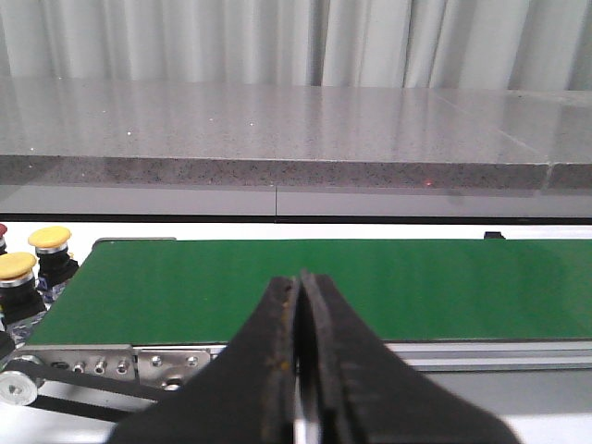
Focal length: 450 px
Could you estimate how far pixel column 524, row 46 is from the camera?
116.7 cm
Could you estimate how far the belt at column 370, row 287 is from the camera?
38.4 cm
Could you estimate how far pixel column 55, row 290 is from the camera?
45.8 cm
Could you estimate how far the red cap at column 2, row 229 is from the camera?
44.5 cm
